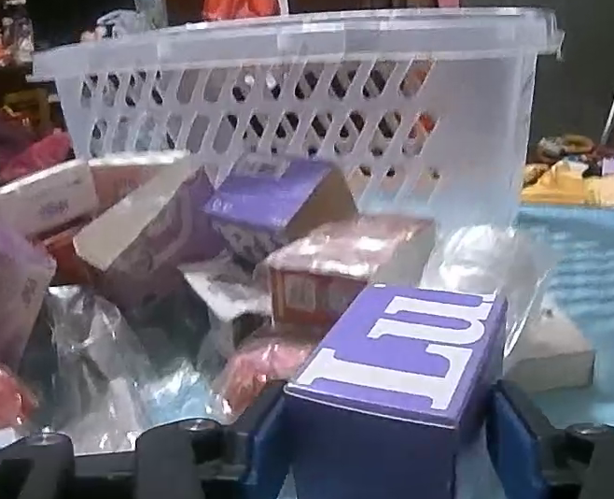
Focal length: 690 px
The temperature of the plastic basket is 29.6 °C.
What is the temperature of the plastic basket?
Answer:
The plastic basket's temperature is 29.6 °C.
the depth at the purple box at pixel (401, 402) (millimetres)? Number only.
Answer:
115
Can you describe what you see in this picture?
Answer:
A gripper holds a purple box with large white lettering, in front of a cluttered pile of small boxes and clear plastic wrapping, with a translucent white plastic basket behind them.
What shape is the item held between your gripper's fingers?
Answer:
It is a rectangular box shape with flat sides and straight edges.
